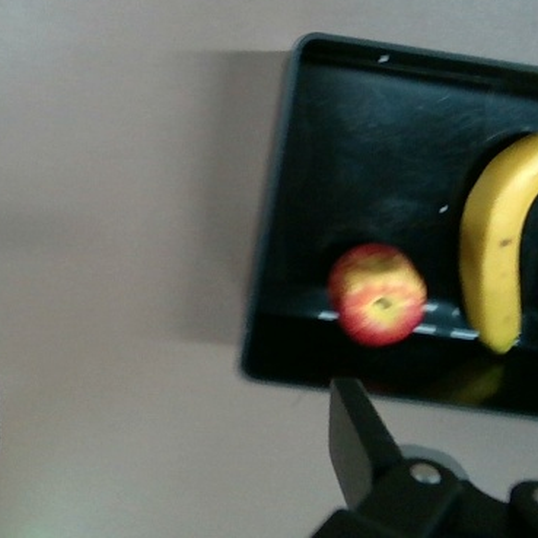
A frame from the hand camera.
Do we move right or left to line up with the banana located at (512, 180)?
A: left B: right
B: right
Which way should the end effector shift to line up with the apple, left or right?
A: left B: right
B: right
In the end effector's frame, where vertically is the banana located at (512, 180) compared with the gripper's line of pointing?
A: down by 5.0 centimeters B: up by 5.0 centimeters
B: up by 5.0 centimeters
How much does the wrist need to advance for the fingertips to be even with the apple?
A: 25.2 centimeters B: 36.7 centimeters
A: 25.2 centimeters
How far forward along the tool axis does the banana located at (512, 180) sit relative to the gripper's fingertips?
A: 26.7 centimeters B: 5.6 centimeters C: 12.3 centimeters
A: 26.7 centimeters
